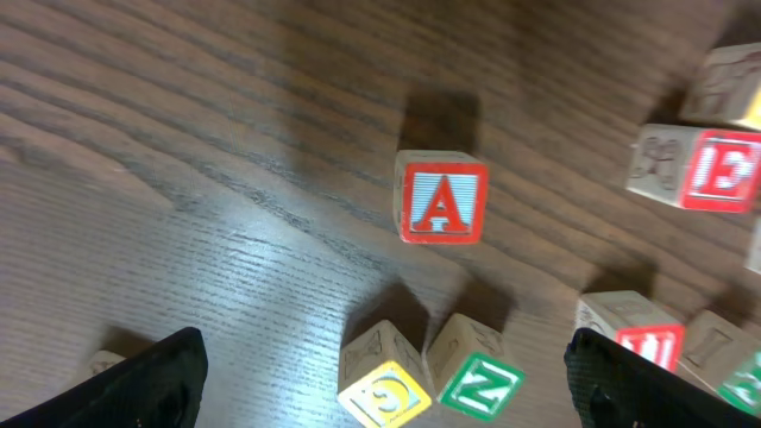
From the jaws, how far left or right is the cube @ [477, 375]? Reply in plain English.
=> 4.0 centimetres to the right or so.
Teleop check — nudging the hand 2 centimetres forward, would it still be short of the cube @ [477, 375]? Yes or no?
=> Yes.
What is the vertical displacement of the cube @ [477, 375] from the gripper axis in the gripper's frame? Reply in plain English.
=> That's 5.9 centimetres down, gripper frame.
